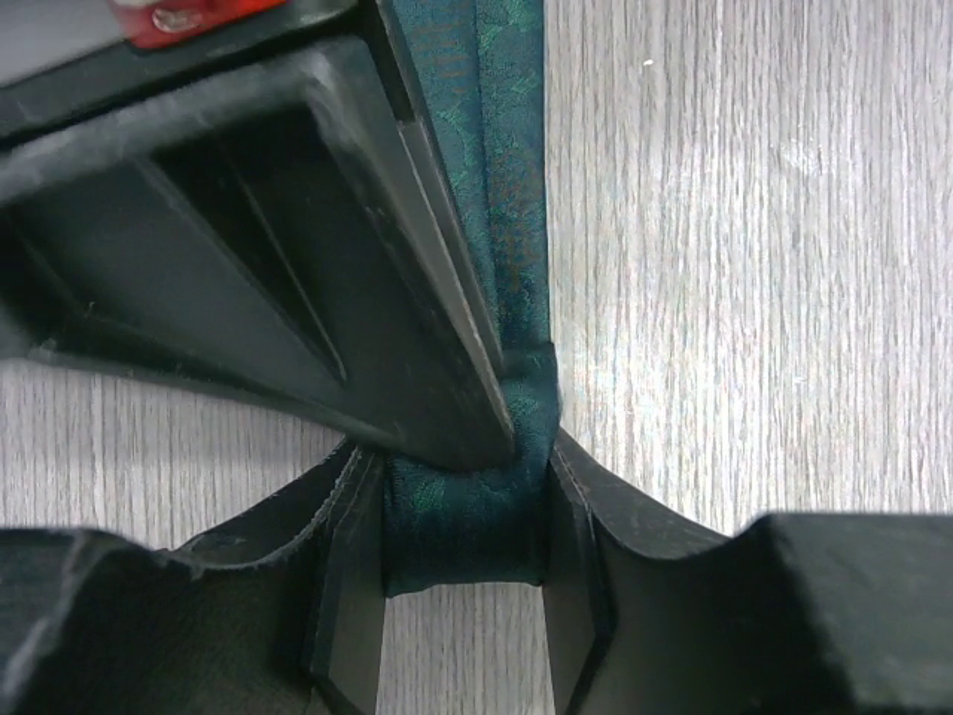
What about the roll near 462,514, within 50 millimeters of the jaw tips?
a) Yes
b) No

a) Yes

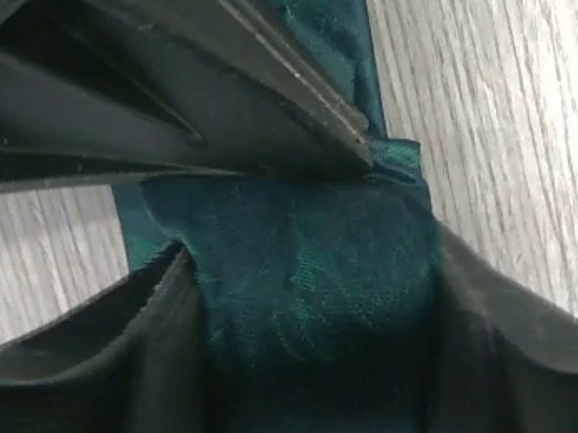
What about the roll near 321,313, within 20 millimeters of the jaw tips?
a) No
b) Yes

a) No

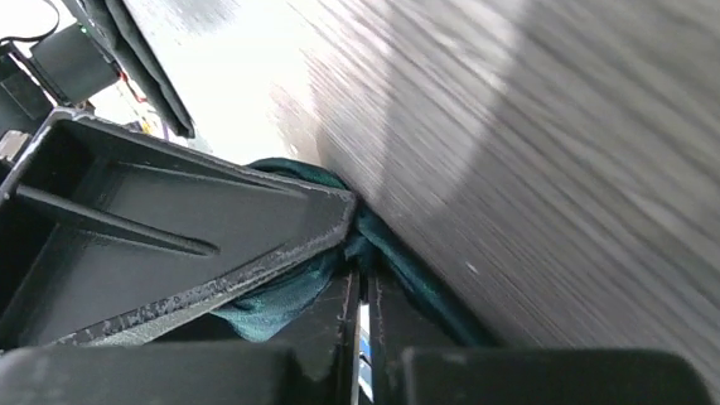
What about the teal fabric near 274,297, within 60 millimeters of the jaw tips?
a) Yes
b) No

a) Yes

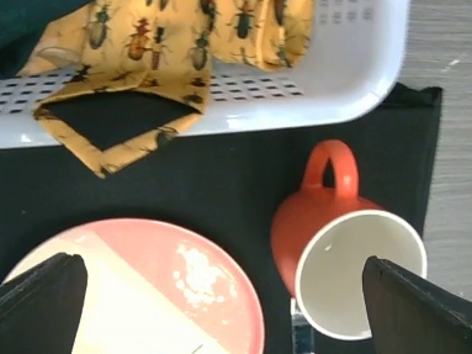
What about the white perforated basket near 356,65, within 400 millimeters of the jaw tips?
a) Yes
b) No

a) Yes

